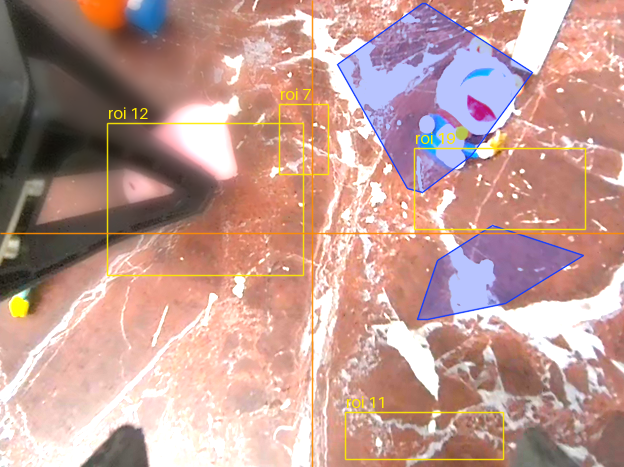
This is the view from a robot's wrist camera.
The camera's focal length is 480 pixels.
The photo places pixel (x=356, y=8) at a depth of 0.233 metres.
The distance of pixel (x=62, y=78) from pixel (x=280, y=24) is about 0.139 metres.
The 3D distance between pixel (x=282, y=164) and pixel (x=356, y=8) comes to 0.087 metres.
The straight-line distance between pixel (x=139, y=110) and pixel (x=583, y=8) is 0.200 metres.
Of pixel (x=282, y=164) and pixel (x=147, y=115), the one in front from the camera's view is pixel (x=147, y=115).
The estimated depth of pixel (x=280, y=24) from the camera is 0.239 metres.
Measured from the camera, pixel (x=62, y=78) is 0.125 metres away.
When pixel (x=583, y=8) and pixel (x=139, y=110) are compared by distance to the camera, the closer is pixel (x=139, y=110).
